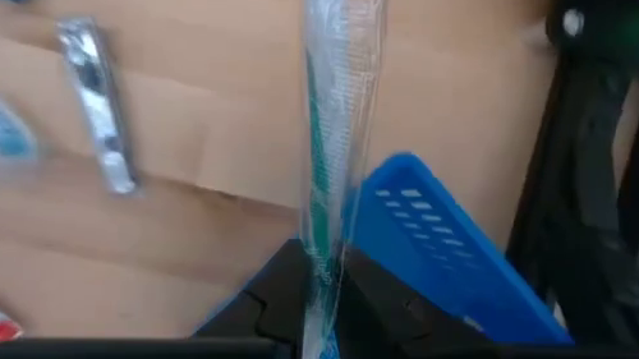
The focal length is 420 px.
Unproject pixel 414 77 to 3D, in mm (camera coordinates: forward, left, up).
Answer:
(208, -46, 50)

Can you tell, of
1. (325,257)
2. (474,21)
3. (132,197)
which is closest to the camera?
(325,257)

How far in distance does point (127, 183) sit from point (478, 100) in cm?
17.5

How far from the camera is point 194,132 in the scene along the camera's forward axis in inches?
7.58

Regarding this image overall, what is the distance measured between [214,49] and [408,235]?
128mm

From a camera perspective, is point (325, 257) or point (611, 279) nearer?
point (325, 257)

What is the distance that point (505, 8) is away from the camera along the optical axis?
21.3cm

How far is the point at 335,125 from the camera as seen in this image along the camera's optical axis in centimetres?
12.9

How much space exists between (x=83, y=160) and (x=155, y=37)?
0.217 feet

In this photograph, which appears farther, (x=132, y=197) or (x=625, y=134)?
(x=625, y=134)

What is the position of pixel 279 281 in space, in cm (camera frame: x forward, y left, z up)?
(7.8, 0.8, -1.9)

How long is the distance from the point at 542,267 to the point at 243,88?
0.163 m

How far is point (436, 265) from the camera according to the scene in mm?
202

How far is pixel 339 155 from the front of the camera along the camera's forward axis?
0.426 feet

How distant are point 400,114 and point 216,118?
8.9 centimetres

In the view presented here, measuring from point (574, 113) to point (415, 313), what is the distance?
17.7 centimetres

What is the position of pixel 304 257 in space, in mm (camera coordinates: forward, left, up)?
(94, 4, -18)

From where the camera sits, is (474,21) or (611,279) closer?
(611,279)

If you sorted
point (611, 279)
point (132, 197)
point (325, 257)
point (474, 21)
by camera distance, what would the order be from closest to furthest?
1. point (325, 257)
2. point (611, 279)
3. point (132, 197)
4. point (474, 21)

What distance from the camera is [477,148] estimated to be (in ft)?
0.708

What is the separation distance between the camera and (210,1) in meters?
0.189

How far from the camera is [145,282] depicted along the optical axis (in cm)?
19.4

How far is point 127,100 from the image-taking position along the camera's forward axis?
0.611 ft
